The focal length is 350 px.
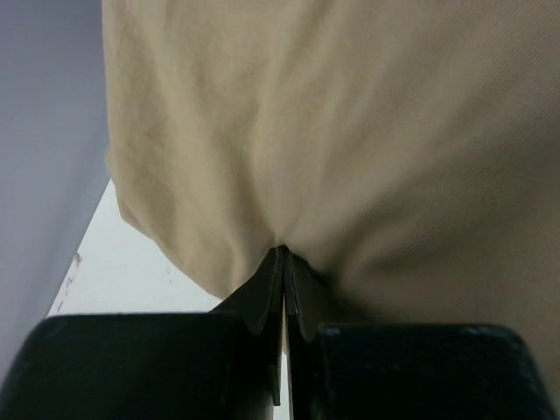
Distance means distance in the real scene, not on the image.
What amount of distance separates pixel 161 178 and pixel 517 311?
0.538 ft

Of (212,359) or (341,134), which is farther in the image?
(341,134)

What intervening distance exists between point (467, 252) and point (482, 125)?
0.038m

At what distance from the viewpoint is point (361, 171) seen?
0.392ft

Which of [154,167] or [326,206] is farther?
[154,167]

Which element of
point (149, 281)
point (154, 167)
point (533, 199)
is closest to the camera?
point (533, 199)

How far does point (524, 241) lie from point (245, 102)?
0.116 metres

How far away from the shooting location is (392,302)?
11.8 cm

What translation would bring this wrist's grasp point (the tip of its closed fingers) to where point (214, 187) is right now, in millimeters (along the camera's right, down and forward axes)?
(-32, -31, 9)

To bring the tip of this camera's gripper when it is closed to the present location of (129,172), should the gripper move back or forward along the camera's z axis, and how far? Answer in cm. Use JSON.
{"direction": "forward", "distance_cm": 3.6}

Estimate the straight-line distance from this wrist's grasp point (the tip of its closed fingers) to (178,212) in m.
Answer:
0.067

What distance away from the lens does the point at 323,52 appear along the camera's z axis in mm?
126

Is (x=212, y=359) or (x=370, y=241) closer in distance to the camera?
(x=212, y=359)

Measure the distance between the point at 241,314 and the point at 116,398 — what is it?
0.166 ft

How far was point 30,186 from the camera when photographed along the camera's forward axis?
1.045ft

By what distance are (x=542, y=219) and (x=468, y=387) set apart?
90 millimetres

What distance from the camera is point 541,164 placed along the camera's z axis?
0.095 meters

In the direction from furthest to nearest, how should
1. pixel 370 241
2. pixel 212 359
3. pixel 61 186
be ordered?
pixel 61 186
pixel 370 241
pixel 212 359

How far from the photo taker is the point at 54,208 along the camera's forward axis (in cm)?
35.7

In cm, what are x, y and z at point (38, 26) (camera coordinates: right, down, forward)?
(-17.1, -13.0, 23.5)

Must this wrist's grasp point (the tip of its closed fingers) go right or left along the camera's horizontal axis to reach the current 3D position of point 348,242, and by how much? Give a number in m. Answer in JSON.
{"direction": "right", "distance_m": 0.023}

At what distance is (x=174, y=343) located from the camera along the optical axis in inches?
1.28

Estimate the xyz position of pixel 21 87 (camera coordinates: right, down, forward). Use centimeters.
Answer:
(-19.9, -9.6, 25.5)

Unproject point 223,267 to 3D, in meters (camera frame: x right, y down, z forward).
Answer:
(-0.031, 0.025, 0.168)

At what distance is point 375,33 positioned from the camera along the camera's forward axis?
11.5cm

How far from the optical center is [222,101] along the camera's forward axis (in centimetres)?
15.5

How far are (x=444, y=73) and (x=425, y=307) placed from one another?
0.074 m
